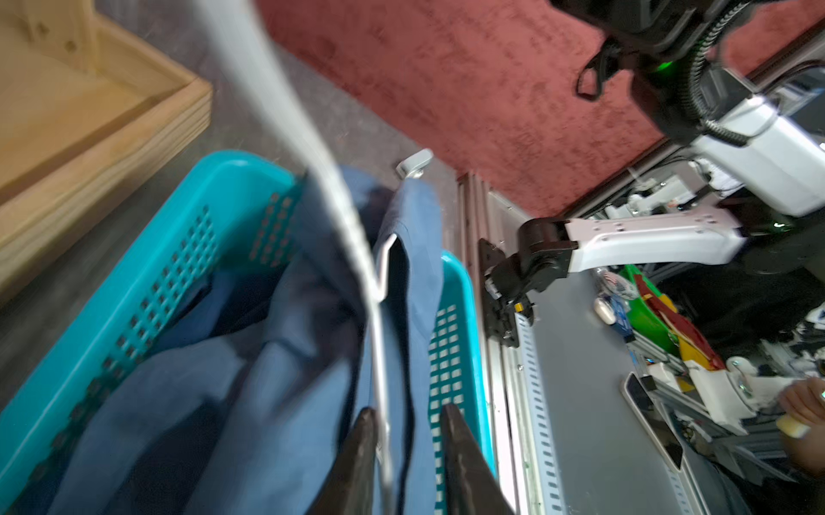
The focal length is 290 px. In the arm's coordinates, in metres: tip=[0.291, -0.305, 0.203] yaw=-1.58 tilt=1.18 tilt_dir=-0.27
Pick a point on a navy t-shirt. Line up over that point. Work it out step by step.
Navy t-shirt: pixel (240, 304)
Spot straight below the gripper: (334, 442)
Offset right in the image ≈ -0.061 m
Offset up in the image ≈ 0.088 m
Image right, in the arm's axes = (cos(yaw), sin(yaw)) = (cos(-1.58), sin(-1.58)) = (-0.009, -1.000)
Image up, in the arm's axes = (-sin(yaw), cos(yaw)) = (1.000, -0.009)
Move = offset right × image right + offset up × image up = -0.061 × (-0.009, -1.000) + 0.088 × (1.000, -0.009) = (0.089, 0.060) m
Target = tip + move = (0.291, -0.305) + (0.089, 0.060) = (0.380, -0.245) m
Length of the move = √(0.089² + 0.060²) = 0.107 m
Lined up before the move (within 0.02 m)? 0.107 ≥ 0.02, so no
